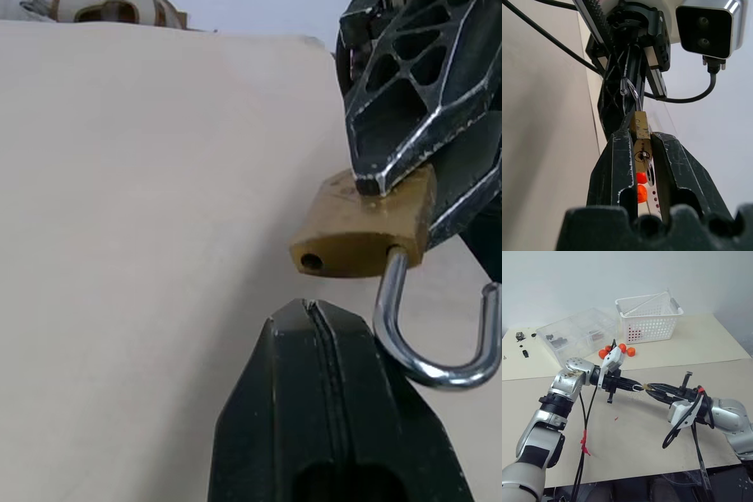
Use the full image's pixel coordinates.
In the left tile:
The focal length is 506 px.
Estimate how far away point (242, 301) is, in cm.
26.8
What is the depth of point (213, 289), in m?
0.27
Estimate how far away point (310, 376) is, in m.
0.07
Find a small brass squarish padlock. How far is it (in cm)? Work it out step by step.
Pixel: (365, 231)
Edge pixels: (299, 228), (431, 217)
Size in the image = √((431 − 299)² + (228 − 217)²) = 132 px
Physical size ≈ 2.3 cm
Distance = focal length × physical size ÷ size in the image = 506 × 2.3 ÷ 132 = 8.8 cm
